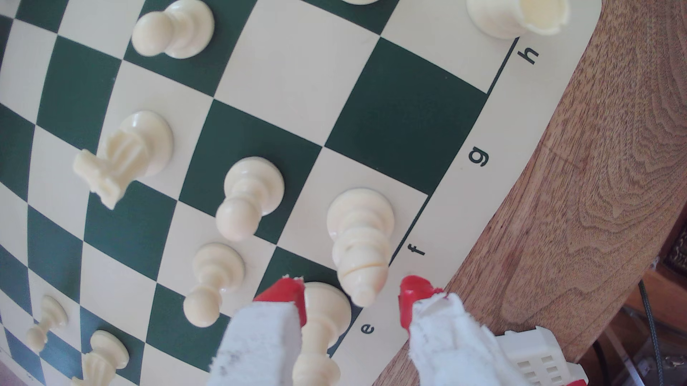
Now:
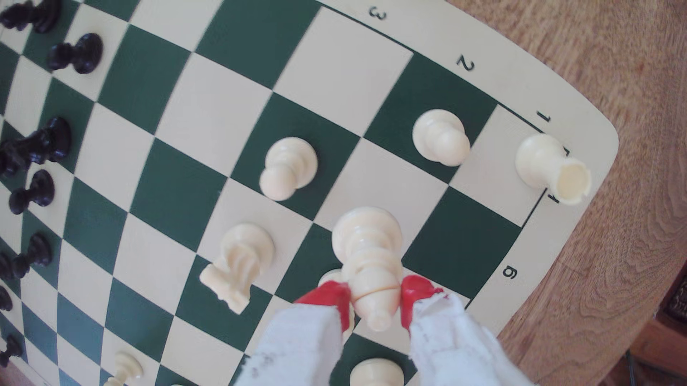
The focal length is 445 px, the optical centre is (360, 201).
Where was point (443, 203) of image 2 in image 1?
[373, 62]
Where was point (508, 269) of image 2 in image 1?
[475, 152]
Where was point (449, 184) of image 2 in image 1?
[380, 35]
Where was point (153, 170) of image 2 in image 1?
[56, 73]
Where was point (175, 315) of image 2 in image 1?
[84, 241]
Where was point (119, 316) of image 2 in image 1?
[38, 252]
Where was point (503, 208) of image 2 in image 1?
[459, 68]
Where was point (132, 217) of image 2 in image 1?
[38, 130]
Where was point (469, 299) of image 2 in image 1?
[427, 196]
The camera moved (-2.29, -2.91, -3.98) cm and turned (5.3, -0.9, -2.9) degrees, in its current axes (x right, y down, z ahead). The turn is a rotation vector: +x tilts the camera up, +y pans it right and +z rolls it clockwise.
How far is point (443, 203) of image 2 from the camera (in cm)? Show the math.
In image 1: (373, 62)
Lens distortion: too large to triangulate
Depth by eye ≈ 16.4 cm
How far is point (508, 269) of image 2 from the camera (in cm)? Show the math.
In image 1: (475, 152)
Lens distortion: too large to triangulate
Depth by eye ≈ 17.2 cm
